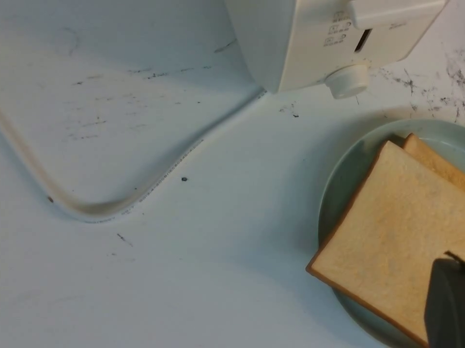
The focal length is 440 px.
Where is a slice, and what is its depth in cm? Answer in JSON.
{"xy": [413, 219], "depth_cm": 32.6}
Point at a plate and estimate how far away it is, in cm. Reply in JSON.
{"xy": [458, 144], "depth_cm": 37.6}
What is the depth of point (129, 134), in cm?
33.4
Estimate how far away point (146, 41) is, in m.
0.35
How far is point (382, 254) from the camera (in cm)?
31.8
